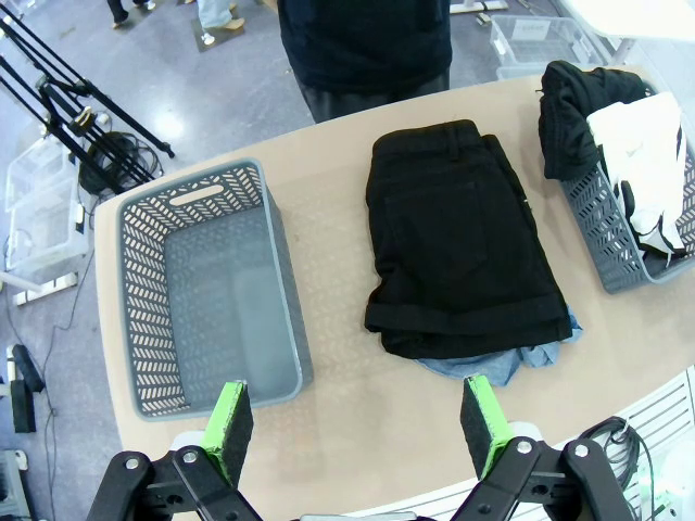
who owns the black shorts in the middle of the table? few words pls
Can't tell from a photo

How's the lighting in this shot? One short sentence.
It's brightly lit, with the right side looking washed out.

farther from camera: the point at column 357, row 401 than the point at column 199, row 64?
No.

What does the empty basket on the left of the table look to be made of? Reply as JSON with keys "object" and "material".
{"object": "empty basket", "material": "plastic"}

